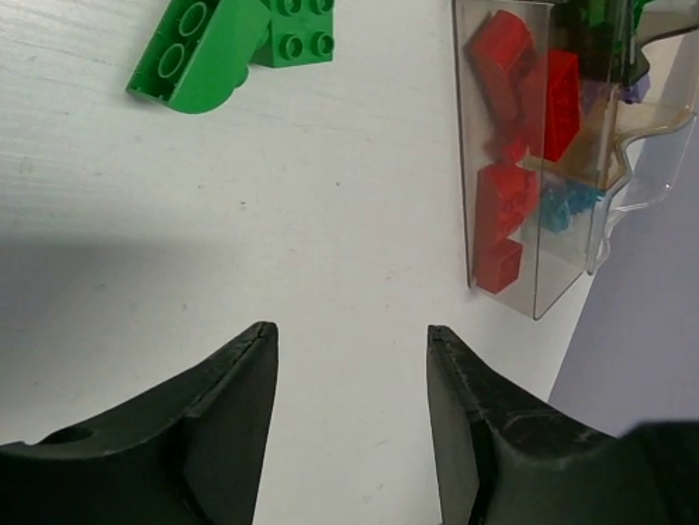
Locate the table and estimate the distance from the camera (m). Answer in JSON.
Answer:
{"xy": [101, 185], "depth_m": 0.208}

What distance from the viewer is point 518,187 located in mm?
349

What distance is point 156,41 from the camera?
20.0 centimetres

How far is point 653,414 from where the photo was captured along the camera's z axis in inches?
26.23

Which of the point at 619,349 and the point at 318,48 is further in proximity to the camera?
the point at 619,349

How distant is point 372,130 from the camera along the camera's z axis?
0.30m

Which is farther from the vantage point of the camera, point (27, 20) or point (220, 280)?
point (220, 280)

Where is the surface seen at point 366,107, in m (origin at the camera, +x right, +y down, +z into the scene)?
(0.009, -0.080, 0.288)

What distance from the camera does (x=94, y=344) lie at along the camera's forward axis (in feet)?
0.75

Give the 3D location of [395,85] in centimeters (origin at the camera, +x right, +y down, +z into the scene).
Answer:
(2.5, -9.5, 29.8)

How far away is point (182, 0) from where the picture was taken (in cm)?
20.1

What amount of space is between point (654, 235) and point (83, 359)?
2.127 feet

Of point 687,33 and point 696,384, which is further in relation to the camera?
point 696,384

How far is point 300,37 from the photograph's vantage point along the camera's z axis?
0.717 feet

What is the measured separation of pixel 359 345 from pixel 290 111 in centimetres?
16.4

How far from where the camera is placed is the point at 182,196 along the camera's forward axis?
0.763ft

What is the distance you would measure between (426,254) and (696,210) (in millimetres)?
434

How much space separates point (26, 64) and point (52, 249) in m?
0.06
